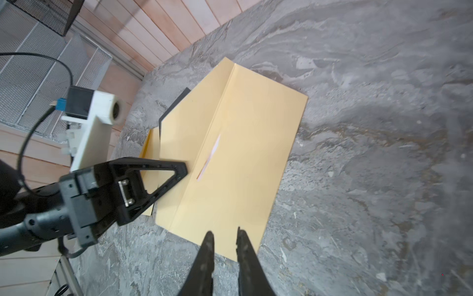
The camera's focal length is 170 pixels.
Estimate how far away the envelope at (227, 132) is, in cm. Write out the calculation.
True size ~ 21.4 cm
Edges: (183, 237), (254, 72)
Apparent size = sqrt((254 - 183)**2 + (237 - 72)**2) = 180 px
Depth = focal length * true size / apparent size = 170 * 21.4 / 180 = 20.2 cm
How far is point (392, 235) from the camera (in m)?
0.142
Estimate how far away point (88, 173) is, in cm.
14.3
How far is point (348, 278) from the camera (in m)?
0.149
